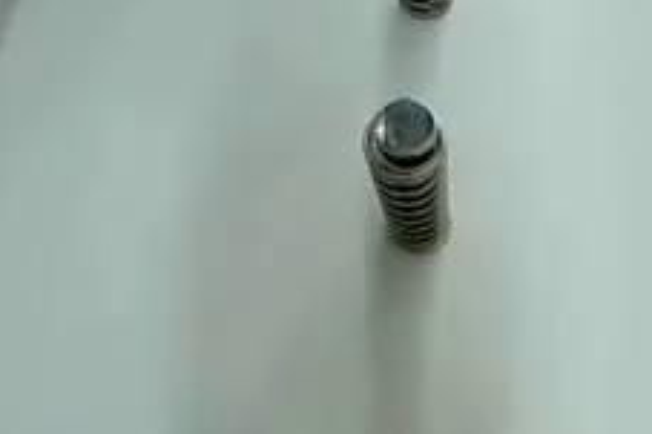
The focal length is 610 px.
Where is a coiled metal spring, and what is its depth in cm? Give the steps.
Location: (406, 150)
Edge pixels: (377, 186), (443, 165)
Apparent span = sqrt((443 - 377)^2 + (186 - 165)^2) = 69 px
Actual span ≈ 1.3 cm
Depth = focal length * actual span / apparent span = 610 * 1.3 / 69 = 11.5 cm
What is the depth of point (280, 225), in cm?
16.5
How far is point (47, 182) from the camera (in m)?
0.175
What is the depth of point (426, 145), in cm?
10.6
